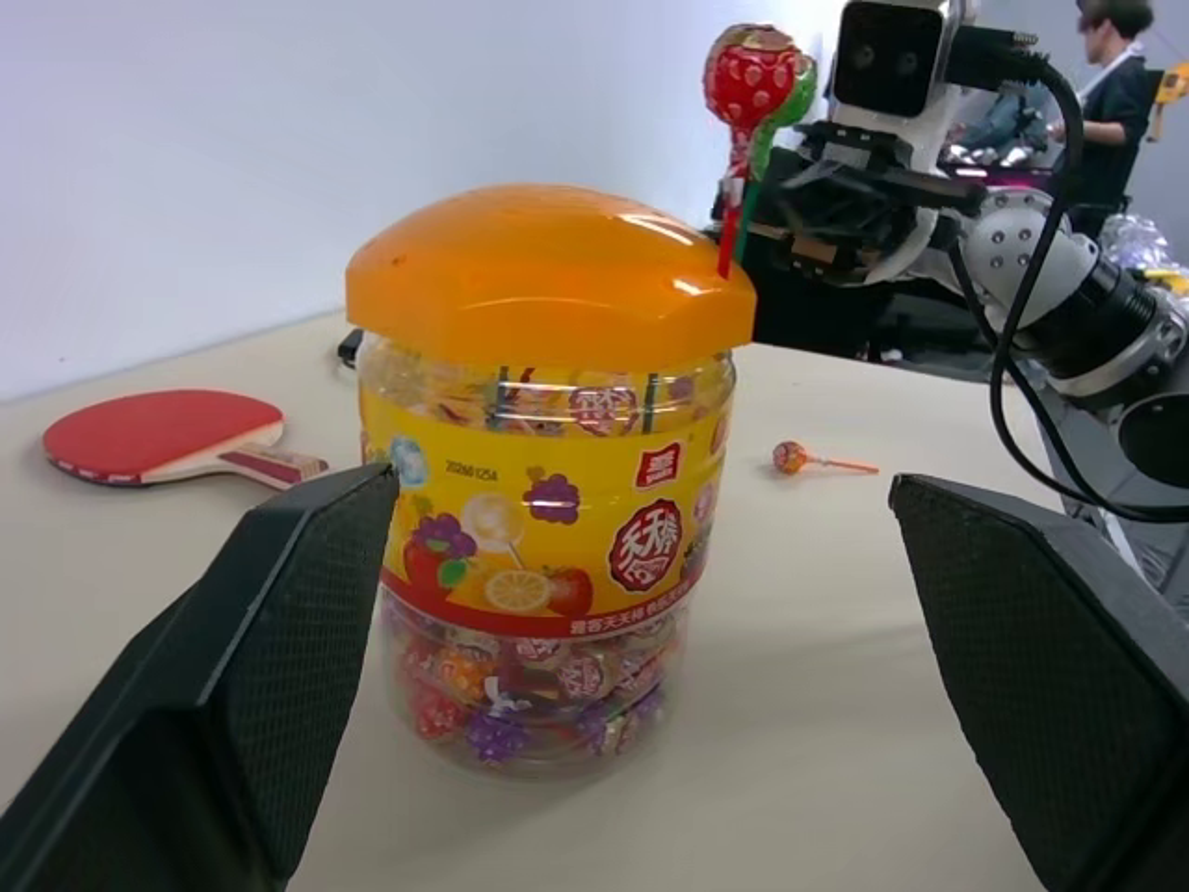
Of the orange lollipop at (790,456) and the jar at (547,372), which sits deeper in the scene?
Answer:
The orange lollipop.
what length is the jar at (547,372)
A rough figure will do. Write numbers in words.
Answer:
Twenty-two centimetres.
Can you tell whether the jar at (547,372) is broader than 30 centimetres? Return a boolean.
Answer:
False
